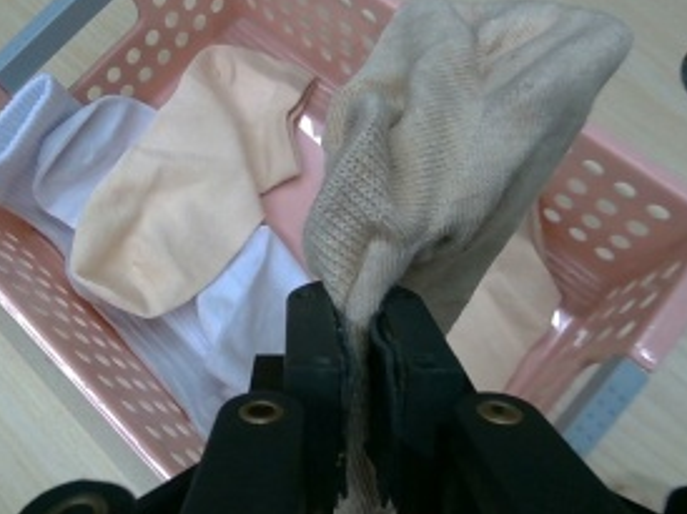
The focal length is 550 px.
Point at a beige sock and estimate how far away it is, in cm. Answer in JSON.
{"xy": [171, 216], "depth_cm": 28.8}
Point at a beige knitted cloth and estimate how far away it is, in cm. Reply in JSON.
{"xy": [460, 111], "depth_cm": 9.1}
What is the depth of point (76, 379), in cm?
20.9
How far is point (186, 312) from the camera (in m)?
0.287
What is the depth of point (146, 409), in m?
0.233
